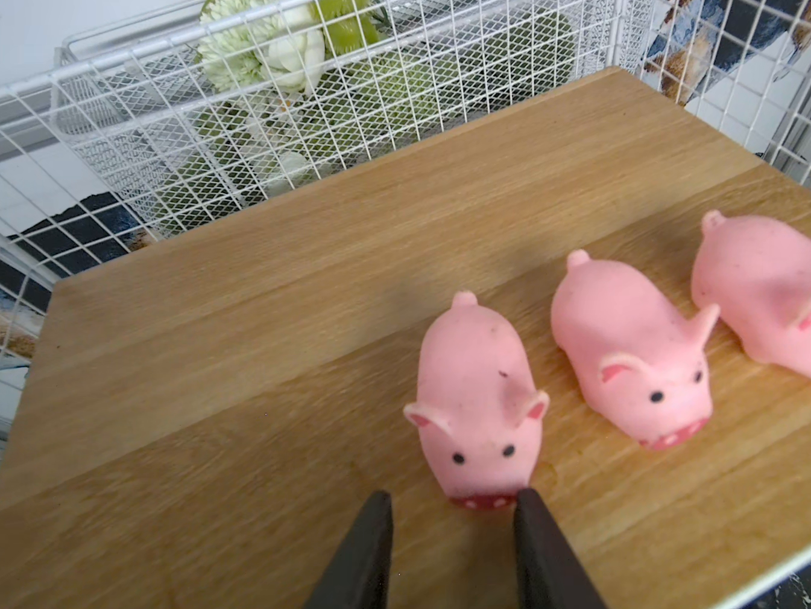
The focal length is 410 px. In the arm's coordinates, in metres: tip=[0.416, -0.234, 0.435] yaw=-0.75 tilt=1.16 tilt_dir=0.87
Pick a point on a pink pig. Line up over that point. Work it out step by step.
Pink pig: at (799, 299)
Spot straight below the gripper: (456, 511)
Offset right in the image ≈ 0.085 m
Offset up in the image ≈ 0.037 m
Image right, in the arm's axes = (cos(yaw), sin(yaw)) = (cos(-0.75), sin(-0.75)) = (0.732, -0.682)
Image up, in the arm's axes = (-sin(yaw), cos(yaw)) = (0.682, 0.732)
Move = offset right × image right + offset up × image up = 0.085 × (0.732, -0.682) + 0.037 × (0.682, 0.732) = (0.087, -0.031) m
New position = tip + move = (0.416, -0.234) + (0.087, -0.031) = (0.503, -0.265) m
Distance to move = √(0.087² + (-0.031)²) = 0.092 m
Lined up to begin with (within 0.02 m)? 0.092 ≥ 0.02, so no
